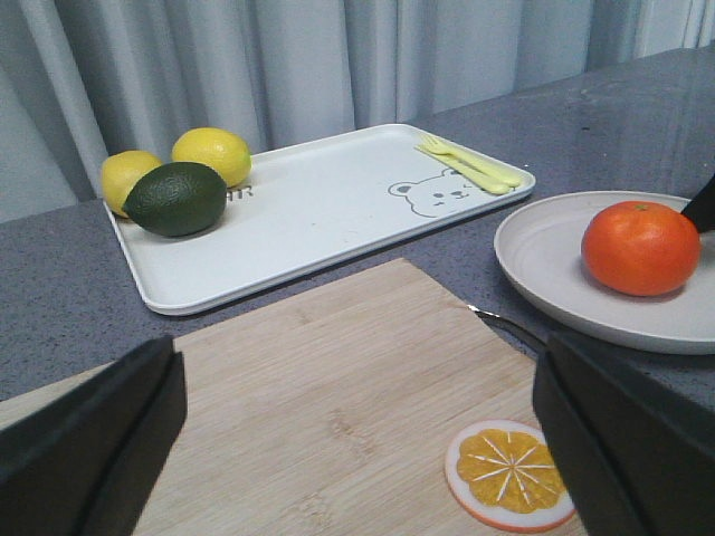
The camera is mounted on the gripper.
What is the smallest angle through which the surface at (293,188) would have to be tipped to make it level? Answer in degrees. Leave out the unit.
0
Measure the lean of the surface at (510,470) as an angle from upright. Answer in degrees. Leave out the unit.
84
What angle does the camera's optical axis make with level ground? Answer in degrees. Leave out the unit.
32
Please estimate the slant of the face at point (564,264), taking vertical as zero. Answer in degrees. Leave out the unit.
85
